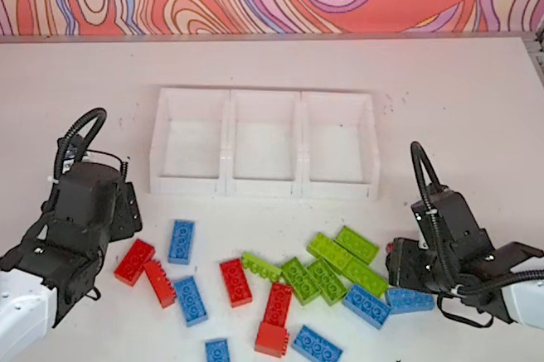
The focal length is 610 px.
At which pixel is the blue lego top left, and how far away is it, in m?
(182, 235), 0.943 m
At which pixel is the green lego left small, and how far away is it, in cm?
(270, 273), 89.6 cm
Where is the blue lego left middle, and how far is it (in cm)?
(194, 309), 86.1 cm
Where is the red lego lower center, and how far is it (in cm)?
(274, 329), 84.2 cm
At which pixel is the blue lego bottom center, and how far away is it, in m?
(308, 342), 0.835 m
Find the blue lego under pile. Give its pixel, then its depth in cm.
(368, 307), 86.8 cm
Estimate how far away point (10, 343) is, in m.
0.532
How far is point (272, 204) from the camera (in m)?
0.990
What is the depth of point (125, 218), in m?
0.787
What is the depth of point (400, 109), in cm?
113.6
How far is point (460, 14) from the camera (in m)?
1.260
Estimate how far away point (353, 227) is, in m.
0.968
